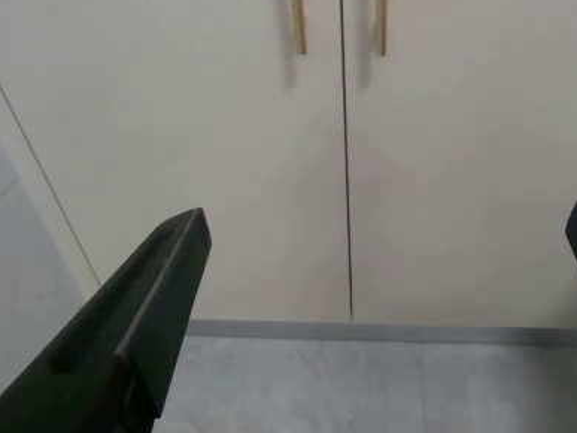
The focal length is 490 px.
Prompt: how far away is the spot at [561, 132] from the camera in this shot
Use centimetres. Round it.
Response: approx. 53 cm

Prompt: how far away is the double cabinet doors at [477, 147] from the camera in this shot
Use centimetres. Round it.
Response: approx. 56 cm

Prompt: how far away is the spot at [354, 111] from the camera in this shot
Use centimetres. Round it.
Response: approx. 56 cm

Prompt: how far away is the spot at [210, 11] from the camera in this shot
Use centimetres. Round it.
Response: approx. 52 cm

Prompt: how far away is the spot at [96, 105] from the camera in this shot
Use centimetres. Round it.
Response: approx. 61 cm

